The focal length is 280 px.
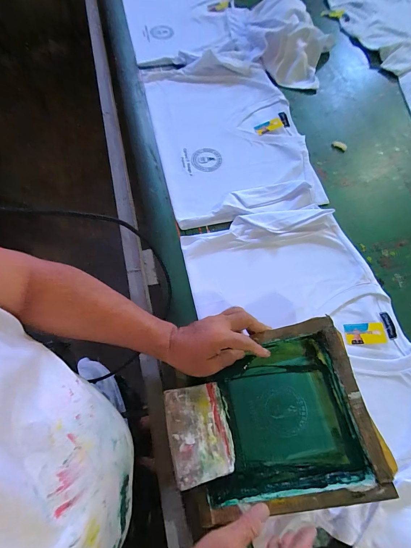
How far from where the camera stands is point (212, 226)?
24.46 inches

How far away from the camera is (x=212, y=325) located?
17.07 inches

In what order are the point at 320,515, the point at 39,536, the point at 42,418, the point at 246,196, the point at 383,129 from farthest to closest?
the point at 383,129, the point at 246,196, the point at 320,515, the point at 42,418, the point at 39,536

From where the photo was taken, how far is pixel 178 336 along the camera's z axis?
0.443 metres

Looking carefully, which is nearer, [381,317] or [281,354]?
[281,354]

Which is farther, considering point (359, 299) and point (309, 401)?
point (359, 299)

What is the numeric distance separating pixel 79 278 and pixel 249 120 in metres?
0.612

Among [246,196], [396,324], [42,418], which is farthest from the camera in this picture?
[246,196]

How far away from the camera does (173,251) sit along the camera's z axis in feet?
1.955

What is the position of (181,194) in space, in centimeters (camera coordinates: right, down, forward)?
(-5.6, -18.1, 65.0)

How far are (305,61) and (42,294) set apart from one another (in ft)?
2.968

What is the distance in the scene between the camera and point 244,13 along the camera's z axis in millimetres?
905

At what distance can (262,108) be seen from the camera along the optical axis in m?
0.753

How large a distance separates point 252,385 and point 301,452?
0.378 feet

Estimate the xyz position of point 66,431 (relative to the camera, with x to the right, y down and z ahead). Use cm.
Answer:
(-14.8, 16.8, 30.3)

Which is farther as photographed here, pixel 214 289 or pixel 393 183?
pixel 393 183

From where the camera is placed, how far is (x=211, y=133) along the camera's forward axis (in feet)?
2.347

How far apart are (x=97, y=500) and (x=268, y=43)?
1.051 m

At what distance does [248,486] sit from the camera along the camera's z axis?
1.372 ft

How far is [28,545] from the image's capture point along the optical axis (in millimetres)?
229

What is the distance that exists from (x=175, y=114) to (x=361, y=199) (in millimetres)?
514

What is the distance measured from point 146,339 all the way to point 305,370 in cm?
25.8

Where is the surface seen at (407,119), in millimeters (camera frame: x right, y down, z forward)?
(536, -411, 752)
